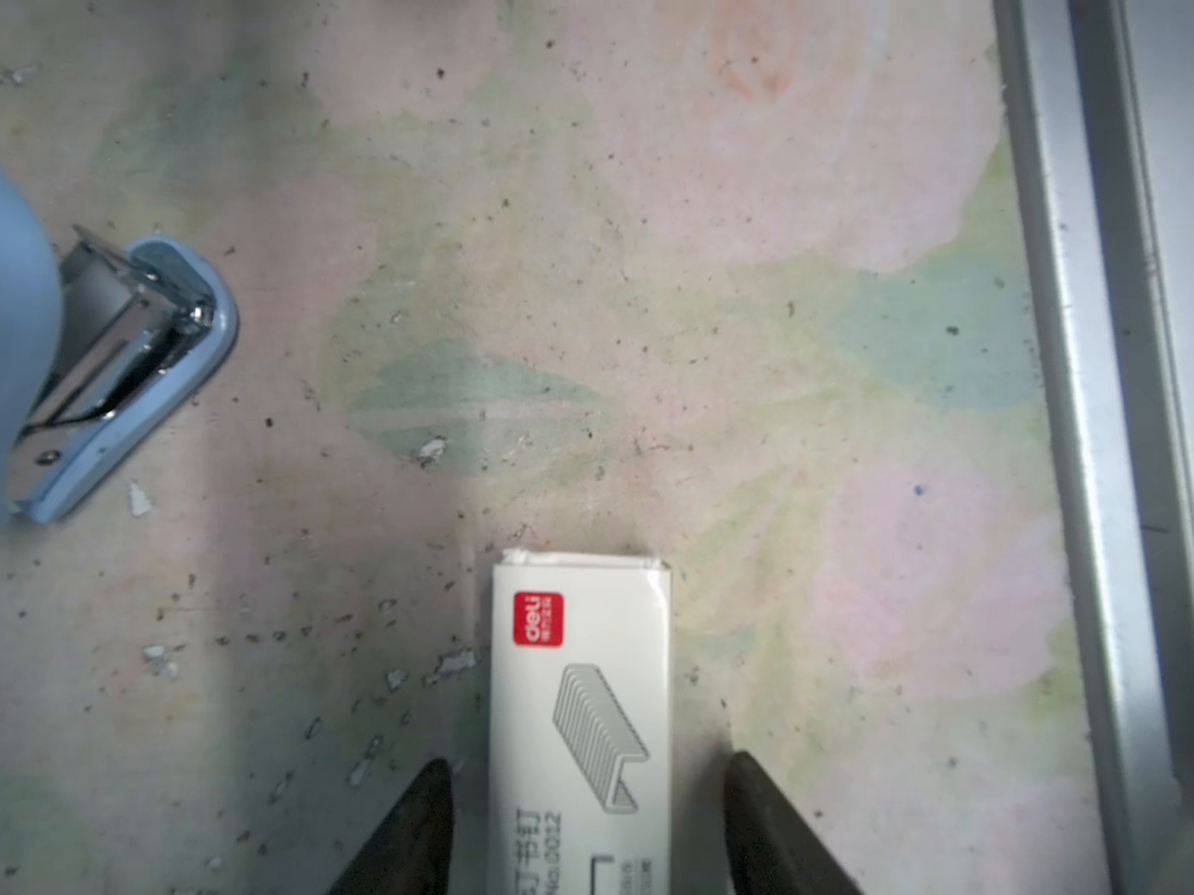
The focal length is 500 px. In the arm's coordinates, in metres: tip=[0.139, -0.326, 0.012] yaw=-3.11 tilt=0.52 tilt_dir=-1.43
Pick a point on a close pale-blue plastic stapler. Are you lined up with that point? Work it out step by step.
Close pale-blue plastic stapler: pixel (44, 359)
Spot straight below the gripper: (579, 779)
Gap right in the image: about -0.082 m
Gap up in the image: about 0.070 m
Image right, in the arm's axes = (cos(yaw), sin(yaw)) = (cos(-3.11), sin(-3.11)) = (-1.000, -0.032)
Image up, in the arm's axes = (-sin(yaw), cos(yaw)) = (0.032, -1.000)
Move = gap right * image right + gap up * image up = -0.082 * (-1.000, -0.032) + 0.070 * (0.032, -1.000) = (0.084, -0.067) m
Target = tip + move = (0.139, -0.326) + (0.084, -0.067) = (0.223, -0.393) m
Length of the move = sqrt(0.084^2 + (-0.067)^2) = 0.107 m
Lined up (within 0.02 m)? 0.107 >= 0.02, so no
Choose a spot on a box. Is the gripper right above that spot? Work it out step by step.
Box: pixel (581, 660)
Spot straight below the gripper: (579, 779)
Gap right in the image: about 0.001 m
Gap up in the image: about 0.023 m
Image right, in the arm's axes = (cos(yaw), sin(yaw)) = (cos(-3.11), sin(-3.11)) = (-1.000, -0.032)
Image up, in the arm's axes = (-sin(yaw), cos(yaw)) = (0.032, -1.000)
Move = gap right * image right + gap up * image up = 0.001 * (-1.000, -0.032) + 0.023 * (0.032, -1.000) = (0.000, -0.023) m
Target = tip + move = (0.139, -0.326) + (0.000, -0.023) = (0.139, -0.349) m
Length of the move = sqrt(0.000^2 + (-0.023)^2) = 0.023 m
Lined up (within 0.02 m)? 0.023 >= 0.02, so no
